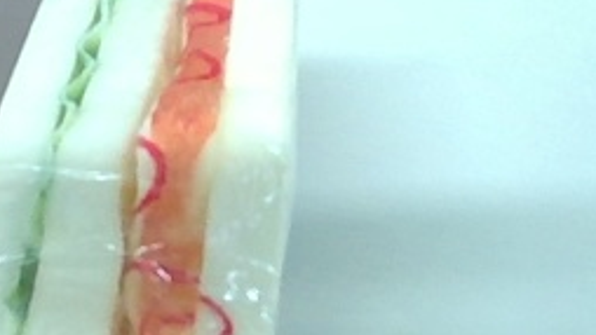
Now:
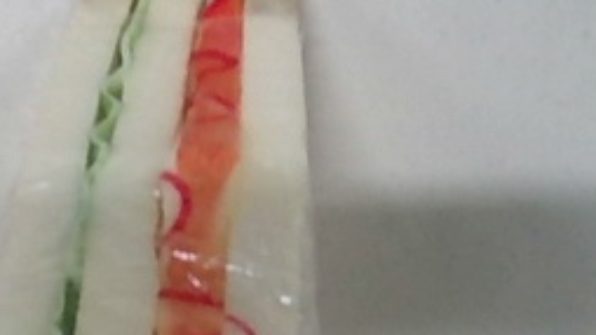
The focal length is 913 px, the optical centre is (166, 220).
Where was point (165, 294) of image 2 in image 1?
moved
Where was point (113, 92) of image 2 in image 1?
moved
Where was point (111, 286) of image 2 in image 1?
moved
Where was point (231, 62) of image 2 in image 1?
moved
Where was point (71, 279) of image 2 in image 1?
moved
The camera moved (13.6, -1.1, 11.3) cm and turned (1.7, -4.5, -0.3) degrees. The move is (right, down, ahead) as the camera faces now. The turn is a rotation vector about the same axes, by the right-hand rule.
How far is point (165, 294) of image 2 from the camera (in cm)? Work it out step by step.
Same point in image 1: it moved, so can't triangulate
Depth ≈ 13.7 cm
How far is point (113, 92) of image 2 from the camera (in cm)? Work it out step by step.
Same point in image 1: it moved, so can't triangulate
Depth ≈ 16.5 cm
